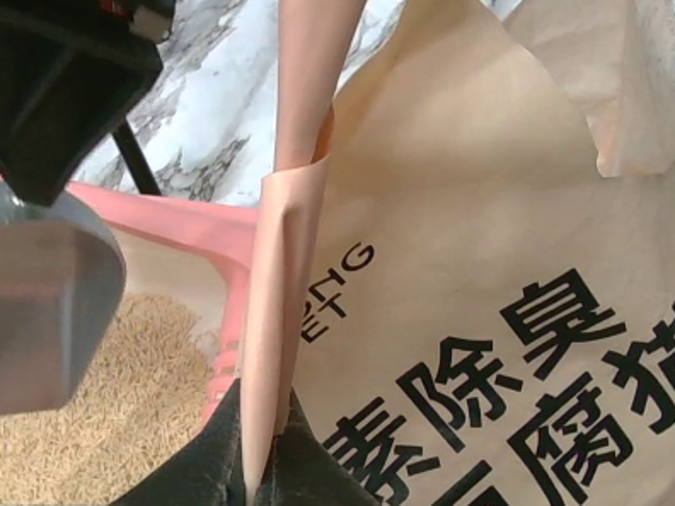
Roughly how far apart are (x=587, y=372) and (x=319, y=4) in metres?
0.107

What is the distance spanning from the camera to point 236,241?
315 mm

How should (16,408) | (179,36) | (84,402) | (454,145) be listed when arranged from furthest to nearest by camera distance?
1. (179,36)
2. (84,402)
3. (16,408)
4. (454,145)

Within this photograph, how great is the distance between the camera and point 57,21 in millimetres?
162

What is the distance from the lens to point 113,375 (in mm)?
416

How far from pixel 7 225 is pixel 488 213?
17.5cm

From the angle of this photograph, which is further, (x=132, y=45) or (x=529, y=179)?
(x=132, y=45)

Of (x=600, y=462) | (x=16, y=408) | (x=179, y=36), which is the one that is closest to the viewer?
(x=600, y=462)

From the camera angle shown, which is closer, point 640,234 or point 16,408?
point 640,234

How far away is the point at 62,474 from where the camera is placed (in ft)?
1.266

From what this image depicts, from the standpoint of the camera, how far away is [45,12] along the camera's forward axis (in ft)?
0.527

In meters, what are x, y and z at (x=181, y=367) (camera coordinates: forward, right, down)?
(0.405, -0.097, 0.071)

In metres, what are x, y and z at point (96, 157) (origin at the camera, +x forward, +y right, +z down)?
(0.541, -0.197, -0.078)

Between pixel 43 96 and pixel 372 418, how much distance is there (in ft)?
0.424

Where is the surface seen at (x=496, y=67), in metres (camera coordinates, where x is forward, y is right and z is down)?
(0.133, 0.030, -0.035)

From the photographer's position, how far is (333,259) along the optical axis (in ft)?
0.463

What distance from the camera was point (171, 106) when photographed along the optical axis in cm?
53.9

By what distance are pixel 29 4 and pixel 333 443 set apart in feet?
0.411

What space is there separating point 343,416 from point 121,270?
0.524 ft

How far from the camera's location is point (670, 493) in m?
0.162

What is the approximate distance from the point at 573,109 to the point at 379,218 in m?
0.042

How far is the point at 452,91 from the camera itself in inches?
5.27

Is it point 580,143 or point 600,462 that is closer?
point 580,143
